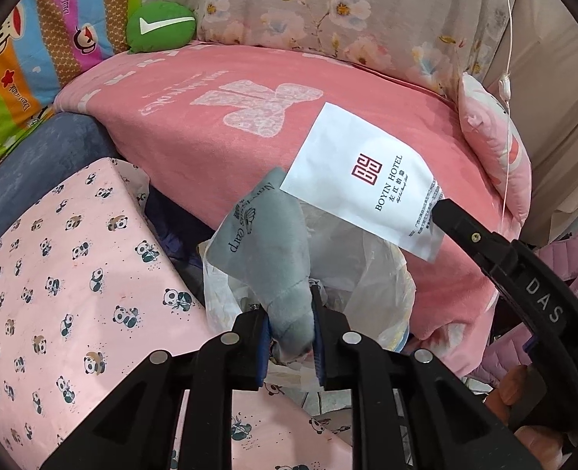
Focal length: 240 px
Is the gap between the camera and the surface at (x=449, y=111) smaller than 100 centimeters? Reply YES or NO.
YES
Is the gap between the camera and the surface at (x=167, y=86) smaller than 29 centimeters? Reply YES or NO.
NO
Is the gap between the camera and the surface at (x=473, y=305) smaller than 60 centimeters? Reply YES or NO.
YES
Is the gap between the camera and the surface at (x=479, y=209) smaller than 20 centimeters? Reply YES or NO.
NO
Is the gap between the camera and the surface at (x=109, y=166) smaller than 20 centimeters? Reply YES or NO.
NO
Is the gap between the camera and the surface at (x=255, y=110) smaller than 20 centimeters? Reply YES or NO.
NO
